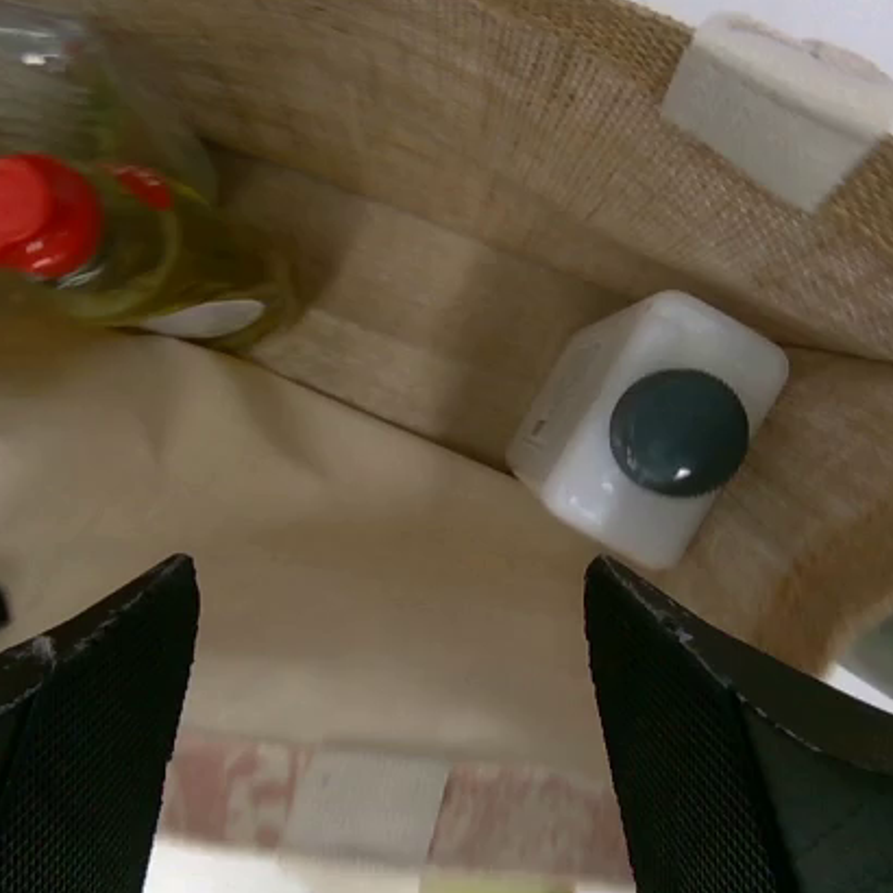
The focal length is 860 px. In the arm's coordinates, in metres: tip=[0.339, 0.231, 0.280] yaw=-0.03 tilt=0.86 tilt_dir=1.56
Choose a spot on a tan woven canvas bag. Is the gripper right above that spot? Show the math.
Tan woven canvas bag: pixel (432, 120)
Spot straight below the gripper: (405, 492)
Gap right in the image ≈ 0.009 m
Gap up in the image ≈ 0.126 m
Image right, in the arm's axes = (cos(yaw), sin(yaw)) = (cos(-0.03), sin(-0.03)) = (1.000, -0.030)
Image up, in the arm's axes = (-sin(yaw), cos(yaw)) = (0.030, 1.000)
Move = gap right × image right + gap up × image up = 0.009 × (1.000, -0.030) + 0.126 × (0.030, 1.000) = (0.013, 0.126) m
Target = tip + move = (0.339, 0.231) + (0.013, 0.126) = (0.352, 0.357) m
Distance to move = √(0.013² + 0.126²) = 0.127 m
Lined up (within 0.02 m)? 0.127 ≥ 0.02, so no
